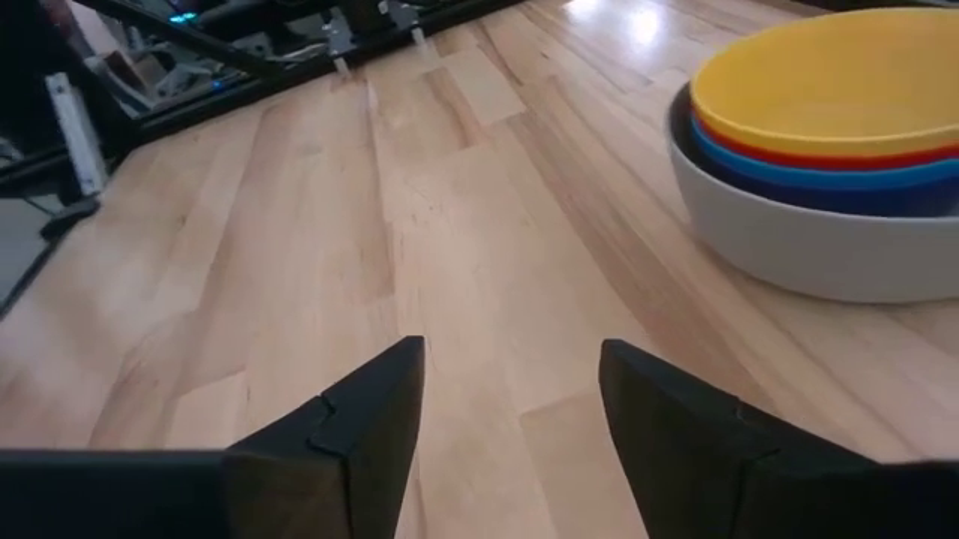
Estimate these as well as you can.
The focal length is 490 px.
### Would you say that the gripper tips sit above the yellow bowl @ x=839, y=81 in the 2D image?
No.

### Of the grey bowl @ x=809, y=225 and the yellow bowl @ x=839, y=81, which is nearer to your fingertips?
The grey bowl.

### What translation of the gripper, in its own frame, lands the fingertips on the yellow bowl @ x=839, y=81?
0.160 m right, then 0.060 m up, then 0.147 m forward.

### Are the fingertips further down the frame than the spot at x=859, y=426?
No.

